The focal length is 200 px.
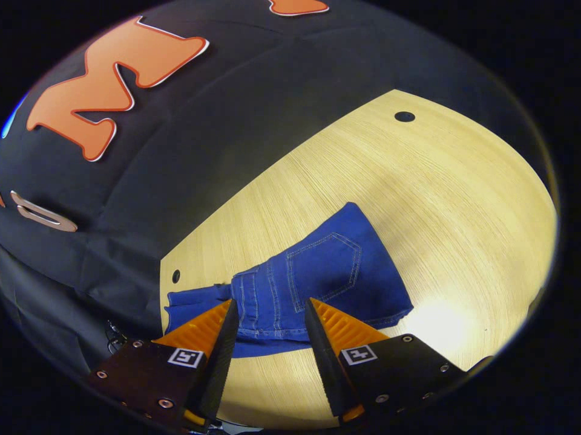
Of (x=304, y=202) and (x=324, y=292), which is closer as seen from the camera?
(x=324, y=292)

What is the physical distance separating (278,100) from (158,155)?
0.932ft

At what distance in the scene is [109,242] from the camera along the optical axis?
44.3cm

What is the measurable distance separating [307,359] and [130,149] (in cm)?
54.5

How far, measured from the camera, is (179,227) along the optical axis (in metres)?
0.542

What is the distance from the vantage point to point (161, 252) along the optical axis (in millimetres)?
615

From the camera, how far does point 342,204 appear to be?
1.162ft

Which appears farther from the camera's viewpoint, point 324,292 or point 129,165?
point 129,165

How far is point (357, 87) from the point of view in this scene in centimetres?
37.8

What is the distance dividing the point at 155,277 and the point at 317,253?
2.460 feet

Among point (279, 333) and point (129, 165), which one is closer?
point (279, 333)

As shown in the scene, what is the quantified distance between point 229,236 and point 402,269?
40.9cm

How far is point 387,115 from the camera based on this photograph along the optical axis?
1.252ft

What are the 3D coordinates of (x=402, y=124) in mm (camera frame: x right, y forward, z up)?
(271, 348, 244)

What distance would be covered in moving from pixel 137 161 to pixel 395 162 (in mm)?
524

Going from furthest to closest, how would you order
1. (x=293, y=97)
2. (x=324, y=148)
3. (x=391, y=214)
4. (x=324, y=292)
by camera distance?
1. (x=324, y=148)
2. (x=293, y=97)
3. (x=391, y=214)
4. (x=324, y=292)

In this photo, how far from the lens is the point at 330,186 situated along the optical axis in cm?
39.0

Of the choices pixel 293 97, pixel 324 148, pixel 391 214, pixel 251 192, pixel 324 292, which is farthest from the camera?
pixel 251 192

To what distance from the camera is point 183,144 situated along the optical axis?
32.8cm

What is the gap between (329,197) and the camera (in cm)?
37.9

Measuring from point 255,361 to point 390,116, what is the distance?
2.224ft

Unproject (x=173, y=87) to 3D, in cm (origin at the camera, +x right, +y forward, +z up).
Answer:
(-18.9, 21.3, 26.0)

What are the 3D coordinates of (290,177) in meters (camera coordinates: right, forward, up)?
(0.002, 0.465, 0.110)
